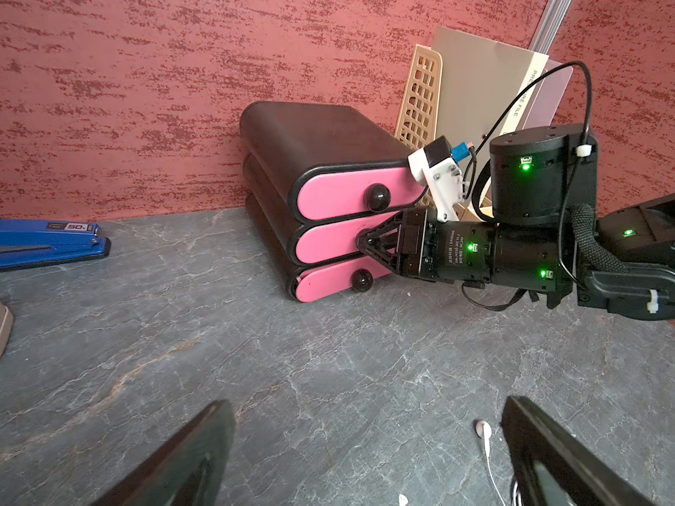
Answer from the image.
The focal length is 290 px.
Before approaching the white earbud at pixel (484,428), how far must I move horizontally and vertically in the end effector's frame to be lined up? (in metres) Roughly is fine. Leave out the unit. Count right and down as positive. [0.12, 0.21]
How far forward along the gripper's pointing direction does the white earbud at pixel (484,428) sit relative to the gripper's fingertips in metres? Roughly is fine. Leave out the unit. 0.13
